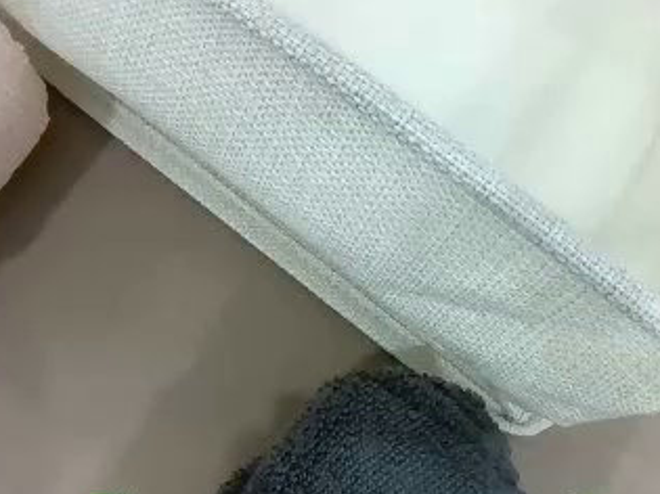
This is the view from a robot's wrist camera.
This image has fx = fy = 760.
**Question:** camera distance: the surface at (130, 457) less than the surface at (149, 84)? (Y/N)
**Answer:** N

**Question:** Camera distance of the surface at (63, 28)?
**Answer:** 185 mm

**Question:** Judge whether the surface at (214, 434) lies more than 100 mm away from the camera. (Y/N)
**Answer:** Y

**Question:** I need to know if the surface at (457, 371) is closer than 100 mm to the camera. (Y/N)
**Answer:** N

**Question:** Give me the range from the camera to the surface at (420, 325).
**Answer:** 198 mm

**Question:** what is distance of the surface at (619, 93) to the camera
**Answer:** 274 mm

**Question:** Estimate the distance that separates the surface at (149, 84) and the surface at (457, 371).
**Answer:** 115 mm

